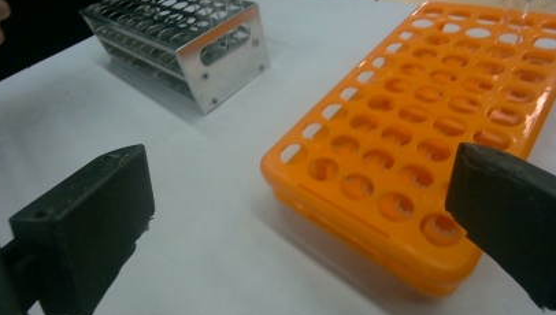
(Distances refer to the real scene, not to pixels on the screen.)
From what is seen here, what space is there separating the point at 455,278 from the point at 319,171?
84 millimetres

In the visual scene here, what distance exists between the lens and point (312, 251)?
19.3 centimetres

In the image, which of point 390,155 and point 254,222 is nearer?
point 390,155

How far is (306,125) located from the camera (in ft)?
0.659

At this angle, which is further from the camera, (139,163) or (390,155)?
(390,155)

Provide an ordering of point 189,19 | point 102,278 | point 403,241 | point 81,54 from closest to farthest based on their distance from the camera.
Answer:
point 102,278, point 403,241, point 189,19, point 81,54

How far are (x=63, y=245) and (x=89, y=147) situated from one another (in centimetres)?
30.2

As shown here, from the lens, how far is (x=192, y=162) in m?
0.267

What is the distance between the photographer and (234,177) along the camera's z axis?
24.6 cm

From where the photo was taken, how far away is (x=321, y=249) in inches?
7.58

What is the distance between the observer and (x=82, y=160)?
0.298 meters

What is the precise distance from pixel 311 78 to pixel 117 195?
0.898 ft

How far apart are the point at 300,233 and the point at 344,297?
4.9 centimetres

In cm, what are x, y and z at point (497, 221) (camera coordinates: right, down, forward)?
(5.3, 1.5, 7.1)

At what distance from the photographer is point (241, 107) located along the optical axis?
0.307 m

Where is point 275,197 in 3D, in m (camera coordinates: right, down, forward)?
(-0.002, 0.030, 0.225)

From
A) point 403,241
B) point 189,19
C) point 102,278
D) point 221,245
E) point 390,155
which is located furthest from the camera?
point 189,19

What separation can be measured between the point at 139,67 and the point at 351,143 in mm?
305

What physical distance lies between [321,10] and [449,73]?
268mm

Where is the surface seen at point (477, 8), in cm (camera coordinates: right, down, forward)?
(17.5, -13.0, 25.8)

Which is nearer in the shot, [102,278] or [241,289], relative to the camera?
[102,278]

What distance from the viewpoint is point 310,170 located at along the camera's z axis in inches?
6.91

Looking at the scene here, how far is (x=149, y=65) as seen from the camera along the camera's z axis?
33.8 cm
